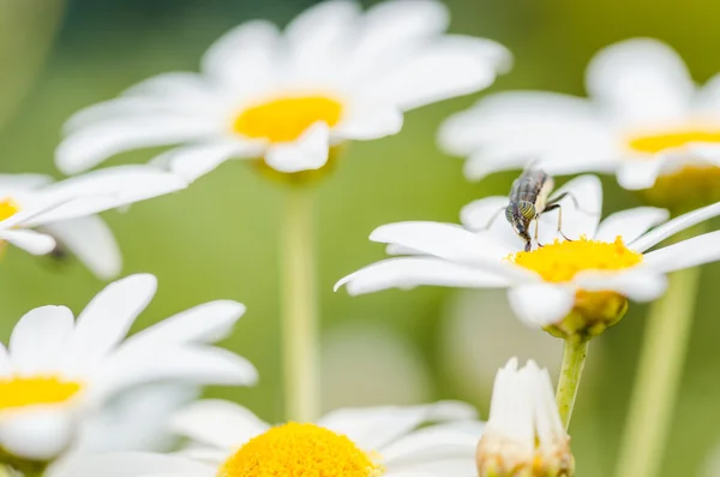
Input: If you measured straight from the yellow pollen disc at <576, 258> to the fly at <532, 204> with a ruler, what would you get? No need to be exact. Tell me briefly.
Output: Looks like 20 mm.
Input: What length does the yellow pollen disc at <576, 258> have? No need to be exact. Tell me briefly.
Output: That's around 12 mm.
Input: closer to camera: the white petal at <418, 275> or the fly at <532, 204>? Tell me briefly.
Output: The white petal is closer.
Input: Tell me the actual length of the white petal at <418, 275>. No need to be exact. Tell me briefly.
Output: Around 15 mm long.
